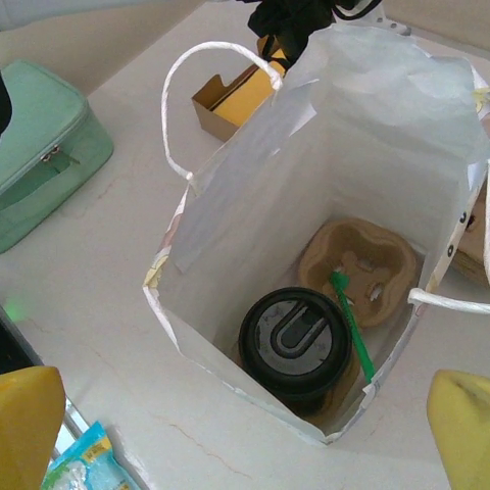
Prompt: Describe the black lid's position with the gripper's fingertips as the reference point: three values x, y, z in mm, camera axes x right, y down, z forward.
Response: (41, 38, 213)

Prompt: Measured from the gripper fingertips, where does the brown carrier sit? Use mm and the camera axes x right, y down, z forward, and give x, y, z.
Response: (140, -21, 341)

